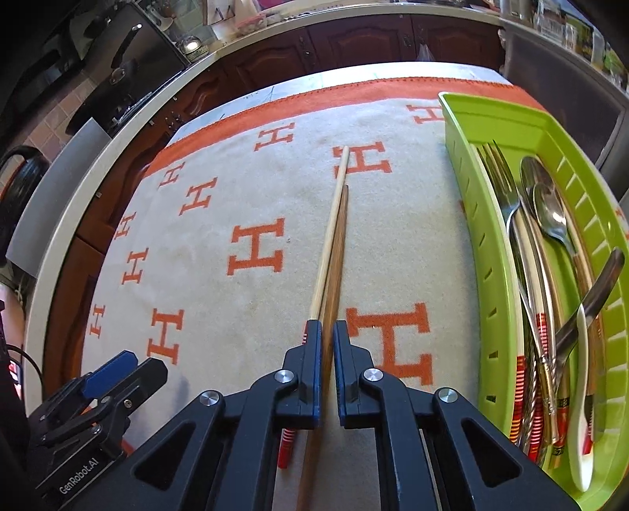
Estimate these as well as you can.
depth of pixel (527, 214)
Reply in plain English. Maybe 11.2 centimeters.
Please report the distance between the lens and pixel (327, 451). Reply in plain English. It's roughly 10.4 centimeters from the lens.
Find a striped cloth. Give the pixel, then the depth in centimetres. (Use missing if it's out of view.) missing
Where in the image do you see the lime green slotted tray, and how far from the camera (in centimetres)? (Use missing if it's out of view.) (464, 165), 12.4 centimeters
